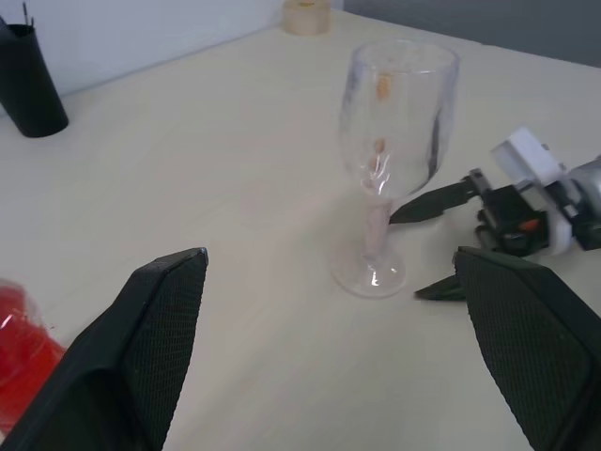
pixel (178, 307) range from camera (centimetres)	8.0
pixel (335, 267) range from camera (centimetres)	31.6
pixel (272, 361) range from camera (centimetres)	25.9
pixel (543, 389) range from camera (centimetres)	6.6
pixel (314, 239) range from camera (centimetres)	33.9
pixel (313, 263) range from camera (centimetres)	31.9
